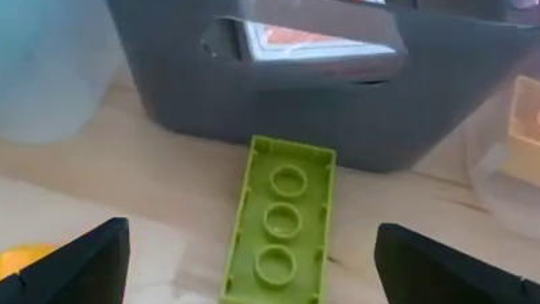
[request] State the gripper-frame displacement from the fingertips to the grey bin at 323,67. Give it in meters. Answer in JSON. Count right and down and forward as positive.
[reply] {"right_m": 0.023, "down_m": -0.036, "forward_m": 0.042}
[request] the flat lime brick less than 0.037 meters from the end effector fingertips
Answer in JSON.
[reply] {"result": false}
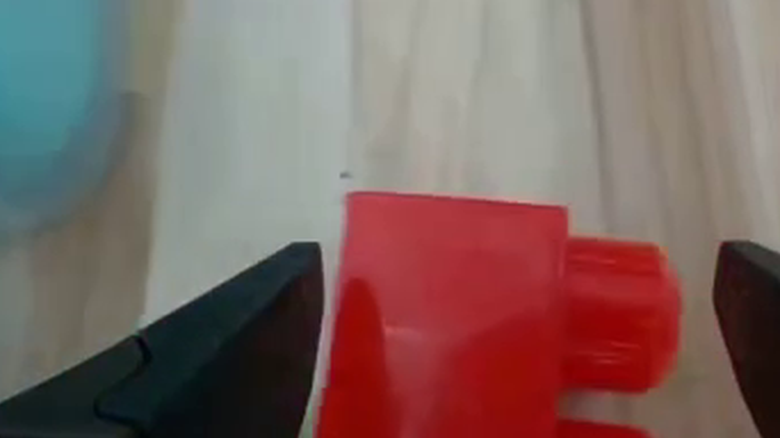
[request] State the gripper-frame displacement from the fingertips to the red brick at 482,382. Give it in meters. Answer in JSON. Count right and down and forward as positive.
[reply] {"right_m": -0.007, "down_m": 0.018, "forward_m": -0.001}
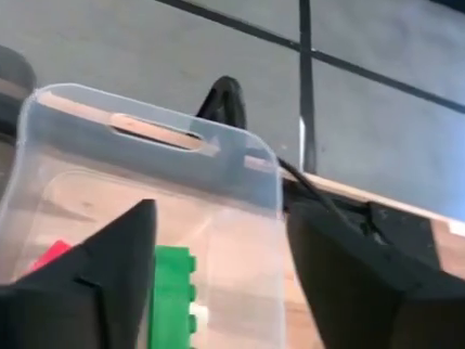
[request] State the gripper-frame displacement from the fingertips to the green brick at 173,278. Give it in meters. Answer in JSON. Use signs: + is right and down and forward.
[reply] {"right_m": -0.020, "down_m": 0.078, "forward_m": 0.065}
